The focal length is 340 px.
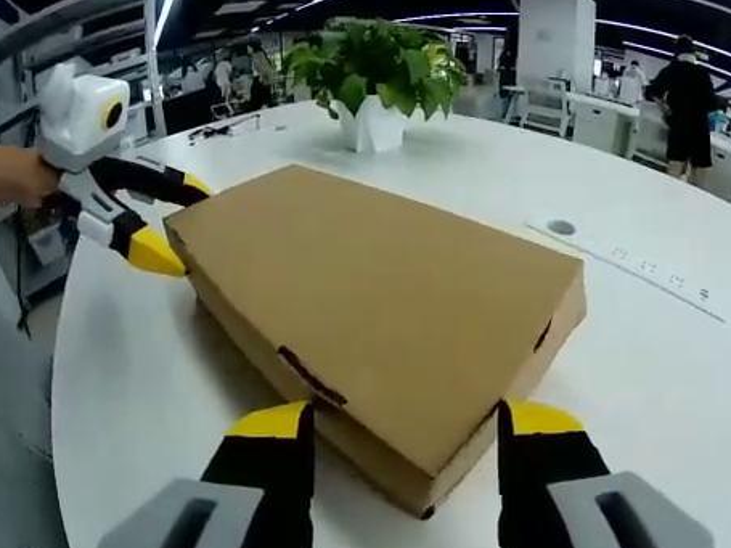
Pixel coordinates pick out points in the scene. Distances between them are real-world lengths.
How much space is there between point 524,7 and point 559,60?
1.100 m

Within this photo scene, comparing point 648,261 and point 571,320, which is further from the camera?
point 648,261

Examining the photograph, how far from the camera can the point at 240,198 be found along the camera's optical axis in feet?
0.905

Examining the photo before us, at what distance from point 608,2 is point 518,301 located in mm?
6558

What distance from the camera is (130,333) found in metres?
0.278

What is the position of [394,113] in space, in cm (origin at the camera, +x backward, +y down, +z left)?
(-66.0, -34.1, -5.6)

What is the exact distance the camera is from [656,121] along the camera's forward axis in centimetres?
177.8

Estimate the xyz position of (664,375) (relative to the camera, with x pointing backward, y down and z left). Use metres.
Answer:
(-0.183, 0.087, -0.235)

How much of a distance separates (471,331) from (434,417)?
1.68 inches

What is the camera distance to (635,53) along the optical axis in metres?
3.542

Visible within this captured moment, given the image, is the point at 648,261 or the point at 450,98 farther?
the point at 450,98

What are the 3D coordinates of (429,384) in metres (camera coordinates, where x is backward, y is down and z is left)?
(-0.114, 0.040, -0.022)

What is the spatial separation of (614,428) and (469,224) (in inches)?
6.82

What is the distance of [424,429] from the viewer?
100 mm

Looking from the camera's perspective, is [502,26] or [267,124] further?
[502,26]

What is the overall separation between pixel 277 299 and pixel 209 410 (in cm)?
11.9

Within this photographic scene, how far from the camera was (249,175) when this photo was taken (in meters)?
0.636

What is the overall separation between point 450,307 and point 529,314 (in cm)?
3.6

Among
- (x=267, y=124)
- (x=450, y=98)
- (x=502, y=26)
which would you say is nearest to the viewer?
(x=450, y=98)

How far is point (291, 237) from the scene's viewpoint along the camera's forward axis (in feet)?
0.699

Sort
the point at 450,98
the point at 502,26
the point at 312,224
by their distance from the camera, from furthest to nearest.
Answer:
the point at 502,26
the point at 450,98
the point at 312,224

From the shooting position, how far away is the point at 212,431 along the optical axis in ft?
0.648

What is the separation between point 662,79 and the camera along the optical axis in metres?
1.353
